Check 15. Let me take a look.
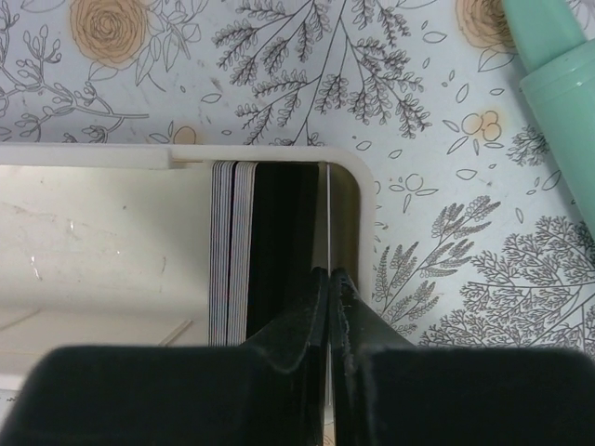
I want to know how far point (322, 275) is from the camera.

About 13.3 cm.

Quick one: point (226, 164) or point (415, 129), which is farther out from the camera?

Point (415, 129).

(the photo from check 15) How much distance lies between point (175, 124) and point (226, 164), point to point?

About 7.4 cm.

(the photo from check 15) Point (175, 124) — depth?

About 20.2 cm.

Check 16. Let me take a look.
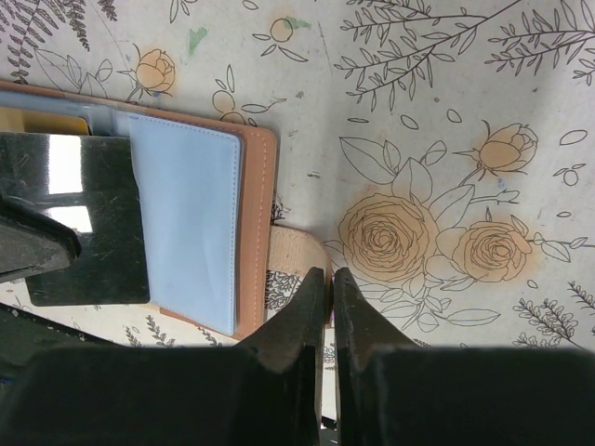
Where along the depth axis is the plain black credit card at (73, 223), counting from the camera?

About 19.1 cm.

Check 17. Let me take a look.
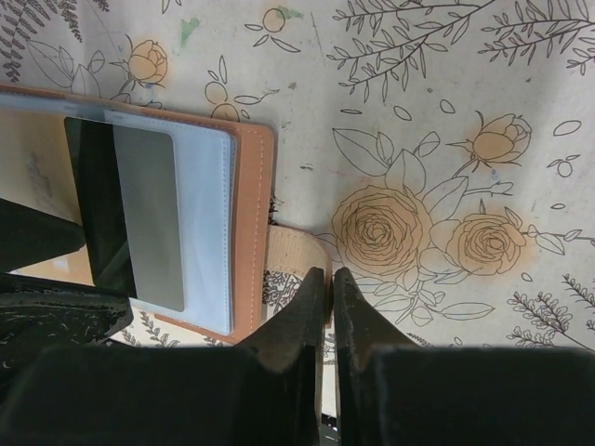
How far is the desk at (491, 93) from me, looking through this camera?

About 13.0 cm.

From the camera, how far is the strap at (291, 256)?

About 17.9 cm.

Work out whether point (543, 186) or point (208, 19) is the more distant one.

Point (208, 19).

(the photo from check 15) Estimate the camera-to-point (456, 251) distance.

About 18.7 cm.

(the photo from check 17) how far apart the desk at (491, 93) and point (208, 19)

About 10.6 cm.

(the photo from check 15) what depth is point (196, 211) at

About 20.3 cm.

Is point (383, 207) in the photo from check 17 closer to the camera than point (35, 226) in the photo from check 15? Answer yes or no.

Yes.

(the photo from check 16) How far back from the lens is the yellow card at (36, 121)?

About 18.3 cm.

